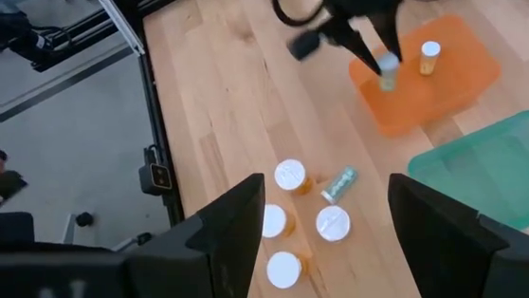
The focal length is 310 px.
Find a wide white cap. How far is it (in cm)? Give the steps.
Position in the image: (282, 269)
Endpoints: (278, 286), (289, 252)
Apparent span = sqrt((289 - 278)**2 + (286 - 252)**2) = 36 px
True span ~ 4.4 cm
Distance = focal length * true span / apparent span = 310 * 4.4 / 36 = 37.9 cm
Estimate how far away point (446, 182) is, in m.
0.45
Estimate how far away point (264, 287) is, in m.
0.47
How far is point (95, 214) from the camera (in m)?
1.55
